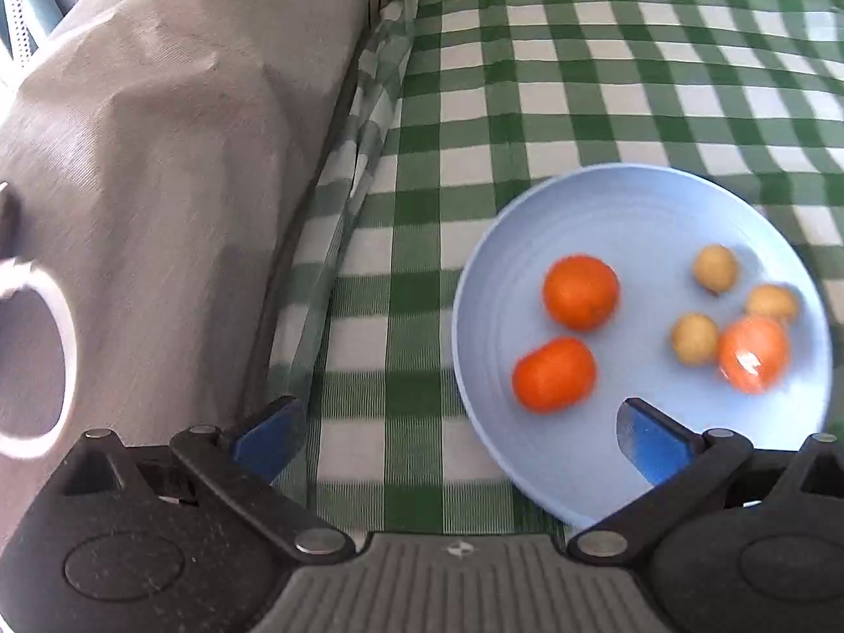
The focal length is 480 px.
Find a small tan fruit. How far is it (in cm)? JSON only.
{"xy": [695, 333], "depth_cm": 21.2}
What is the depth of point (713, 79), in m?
0.32
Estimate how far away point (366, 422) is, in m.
0.23
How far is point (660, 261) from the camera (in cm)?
24.8
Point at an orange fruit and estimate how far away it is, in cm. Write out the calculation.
Position in the image: (580, 287)
Opposite edges: (546, 275), (614, 309)
Size in the image = sqrt((614 - 546)^2 + (309 - 275)^2) = 76 px
Real size ≈ 3.7 cm
Distance from the camera = focal length * real size / size in the image = 480 * 3.7 / 76 = 23.4 cm
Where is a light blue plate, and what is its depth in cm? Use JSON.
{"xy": [644, 220], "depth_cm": 25.8}
